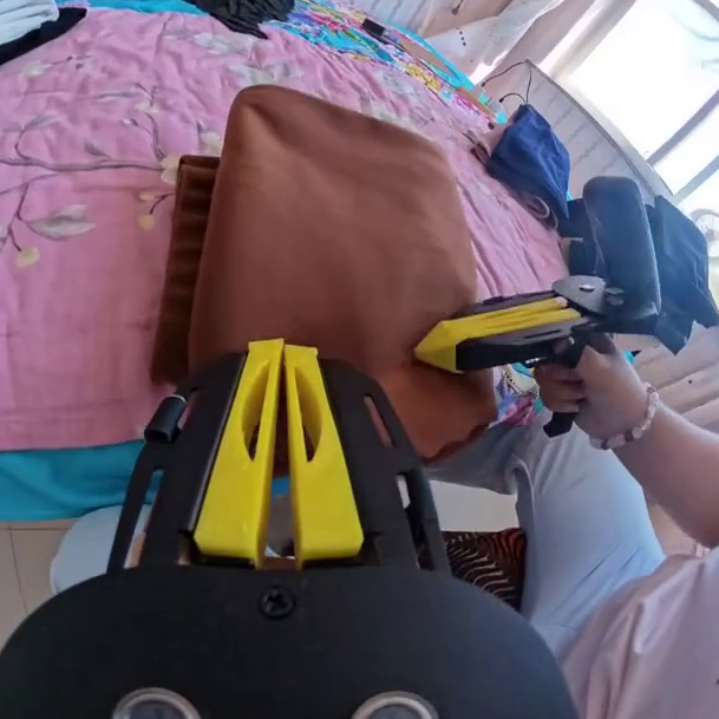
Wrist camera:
Could you estimate how far the spot at (86, 195) is from the camera? Answer in a sentence.
Answer: In camera coordinates, the spot at (86, 195) has a depth of 19.4cm.
From the camera's point of view, which is nearer: the spot at (559, 502) or the spot at (541, 129)? Answer in a sentence.
Answer: Between the spot at (559, 502) and the spot at (541, 129), the one more in the foreground is the spot at (559, 502).
How far away does the spot at (448, 76) sit from the point where this was shot? Answer in a sentence.
Answer: The photo places the spot at (448, 76) at a depth of 114.3cm.
How much farther than the spot at (169, 501) is the spot at (542, 148) from the camera? Answer in a sentence.
Answer: The distance from the camera to the spot at (542, 148) exceeds that to the spot at (169, 501) by 65.2cm.
What's the distance to the spot at (560, 191) from the camera position? Answer in a sentence.
Answer: Seen from the camera, the spot at (560, 191) lies at a depth of 69.6cm.
